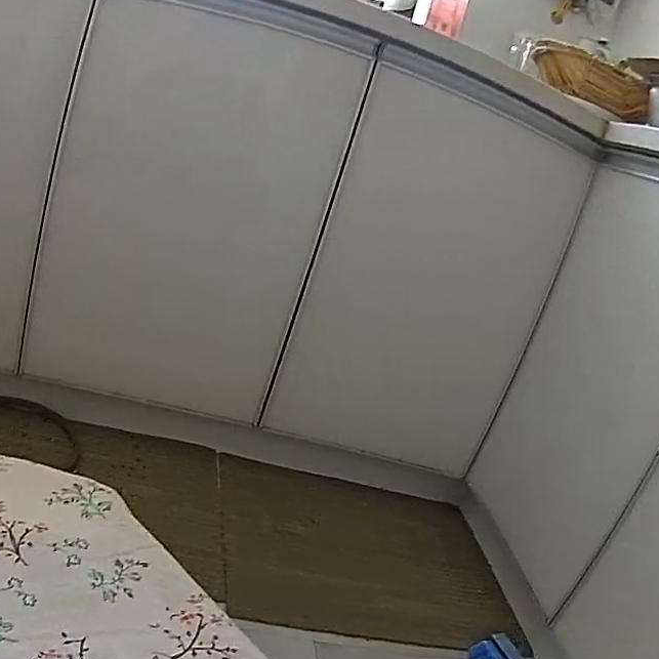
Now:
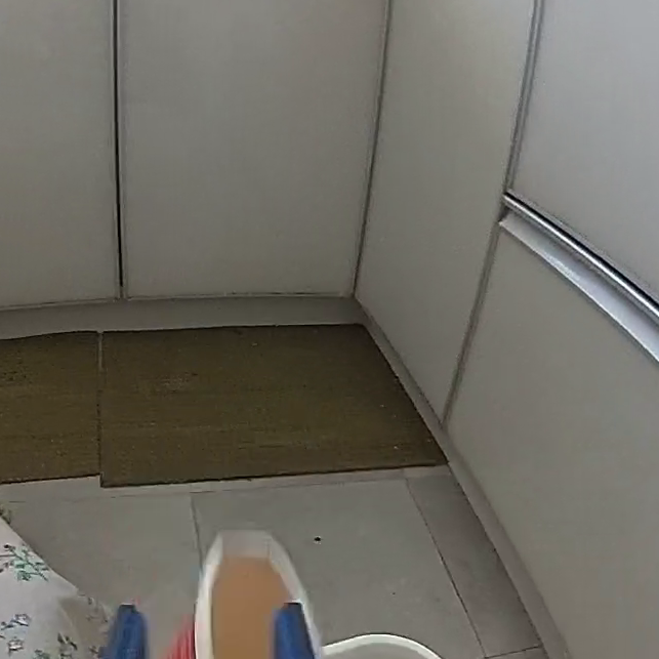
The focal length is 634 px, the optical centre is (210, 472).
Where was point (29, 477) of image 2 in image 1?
hidden
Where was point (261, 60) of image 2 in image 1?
[459, 237]
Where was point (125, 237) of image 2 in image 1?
[282, 367]
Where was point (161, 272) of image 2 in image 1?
[299, 411]
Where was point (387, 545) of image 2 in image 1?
out of view
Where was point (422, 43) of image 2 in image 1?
[608, 265]
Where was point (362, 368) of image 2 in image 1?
[459, 549]
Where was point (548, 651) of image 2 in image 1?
out of view
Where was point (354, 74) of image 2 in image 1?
[530, 273]
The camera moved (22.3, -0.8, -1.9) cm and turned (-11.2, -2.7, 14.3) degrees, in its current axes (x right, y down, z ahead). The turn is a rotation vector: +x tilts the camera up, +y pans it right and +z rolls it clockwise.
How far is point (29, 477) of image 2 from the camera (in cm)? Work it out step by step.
Match in image 1: hidden, so can't triangulate
Depth ≈ 82.5 cm
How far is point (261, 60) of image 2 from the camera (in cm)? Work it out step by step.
Match in image 1: (459, 237)
Lens distortion: too large to triangulate
Depth ≈ 77.6 cm
